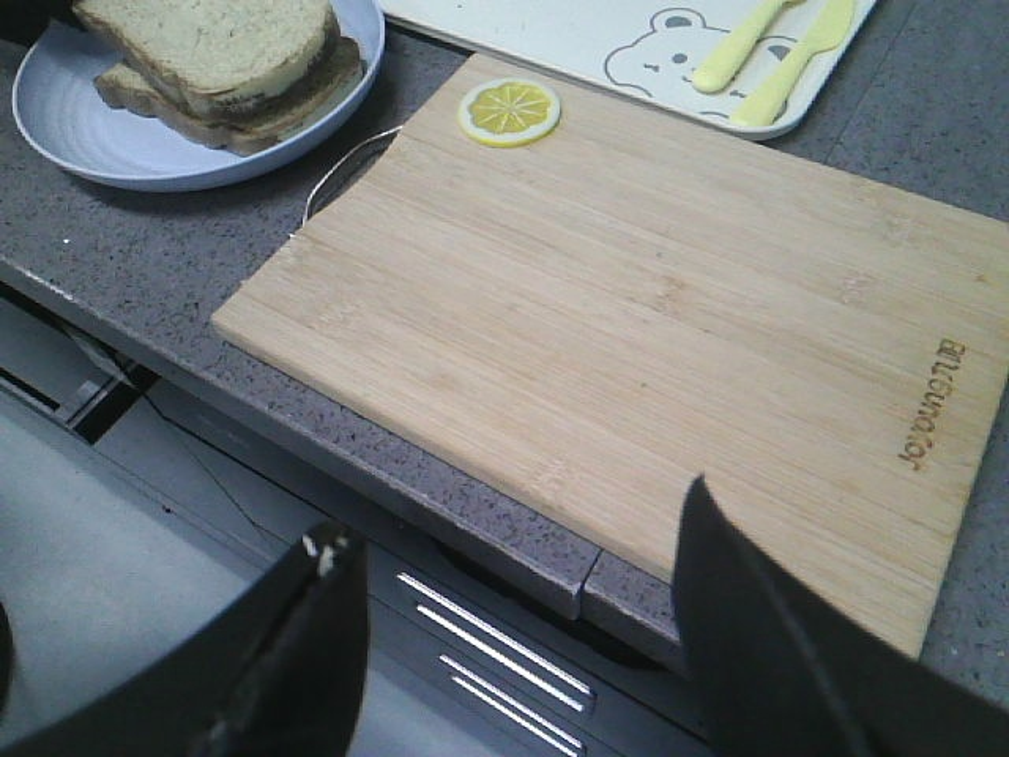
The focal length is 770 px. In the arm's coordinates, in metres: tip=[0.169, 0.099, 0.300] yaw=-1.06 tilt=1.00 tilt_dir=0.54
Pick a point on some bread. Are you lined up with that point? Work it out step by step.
Bread: at (223, 59)
Going straight down, the gripper lands: below the picture
Gap right in the picture ≈ -0.159 m
Gap up in the picture ≈ 0.345 m
Picture right, in the arm's axes = (cos(yaw), sin(yaw)) = (cos(-1.06), sin(-1.06)) = (0.489, -0.872)
Picture up, in the arm's axes = (-sin(yaw), cos(yaw)) = (0.872, 0.489)
Move = gap right × picture right + gap up × picture up = -0.159 × (0.489, -0.872) + 0.345 × (0.872, 0.489) = (0.223, 0.307) m
Goal = tip + move = (0.169, 0.099) + (0.223, 0.307) = (0.392, 0.406) m
Length of the move = √(0.223² + 0.307²) = 0.379 m
Lined up (within 0.02 m)? 0.379 ≥ 0.02, so no
